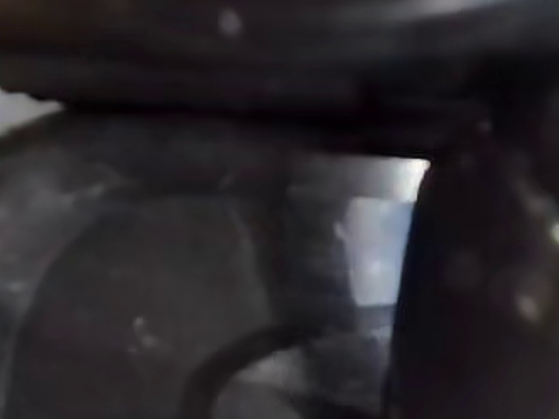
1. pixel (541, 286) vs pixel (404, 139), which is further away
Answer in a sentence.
That would be pixel (404, 139).
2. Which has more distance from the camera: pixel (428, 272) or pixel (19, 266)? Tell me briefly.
Pixel (19, 266), by depth.
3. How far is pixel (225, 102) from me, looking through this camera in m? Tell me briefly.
About 0.064 m.
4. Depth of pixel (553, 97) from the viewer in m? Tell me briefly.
0.052 m from the camera.
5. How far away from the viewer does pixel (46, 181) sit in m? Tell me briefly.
0.074 m from the camera.
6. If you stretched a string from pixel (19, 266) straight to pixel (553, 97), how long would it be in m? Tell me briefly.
0.078 m
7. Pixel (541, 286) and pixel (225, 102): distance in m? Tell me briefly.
Best guess: 0.041 m.
